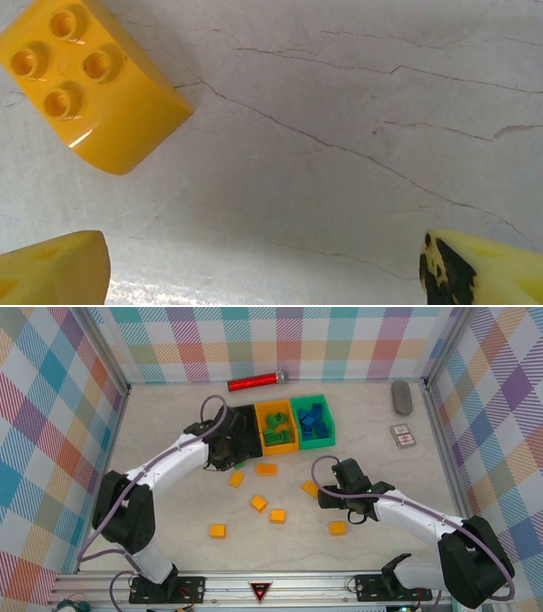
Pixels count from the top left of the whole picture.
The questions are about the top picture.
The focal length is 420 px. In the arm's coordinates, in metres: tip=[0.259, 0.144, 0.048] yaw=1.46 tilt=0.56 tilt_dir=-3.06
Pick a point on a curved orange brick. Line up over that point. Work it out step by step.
Curved orange brick: at (91, 88)
Spot straight below the gripper: (277, 217)
Error right in the image ≈ -0.051 m
Error up in the image ≈ 0.040 m
Image right, in the arm's axes = (cos(yaw), sin(yaw)) = (cos(1.46), sin(1.46)) = (0.111, 0.994)
Image up, in the arm's axes = (-sin(yaw), cos(yaw)) = (-0.994, 0.111)
Move = error right × image right + error up × image up = -0.051 × (0.111, 0.994) + 0.040 × (-0.994, 0.111) = (-0.045, -0.046) m
New position = tip + move = (0.259, 0.144) + (-0.045, -0.046) = (0.214, 0.098) m
Distance to move = √((-0.045)² + (-0.046)²) = 0.064 m
Lined up before moving (within 0.02 m)? 0.064 ≥ 0.02, so no
